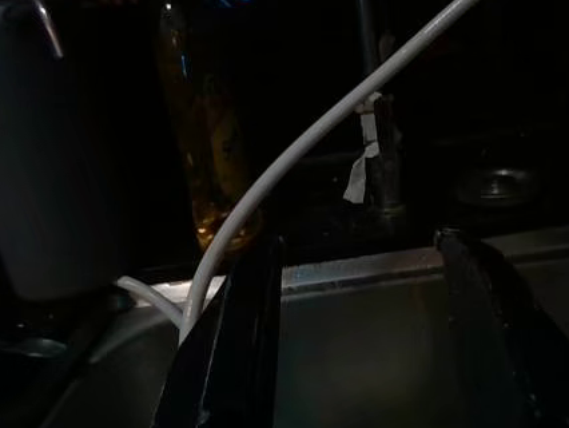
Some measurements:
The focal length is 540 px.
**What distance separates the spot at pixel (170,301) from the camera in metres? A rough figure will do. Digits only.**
0.45

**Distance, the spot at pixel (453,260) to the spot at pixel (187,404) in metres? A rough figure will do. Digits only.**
0.05

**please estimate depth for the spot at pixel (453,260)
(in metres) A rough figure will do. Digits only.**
0.10

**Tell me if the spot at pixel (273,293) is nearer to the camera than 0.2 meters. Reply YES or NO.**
YES.

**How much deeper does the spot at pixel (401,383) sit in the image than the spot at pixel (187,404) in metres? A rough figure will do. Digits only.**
0.38

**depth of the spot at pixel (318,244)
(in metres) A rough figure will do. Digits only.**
0.48

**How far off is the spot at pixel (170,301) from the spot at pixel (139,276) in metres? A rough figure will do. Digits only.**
0.04

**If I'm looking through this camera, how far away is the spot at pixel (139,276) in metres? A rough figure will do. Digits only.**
0.48

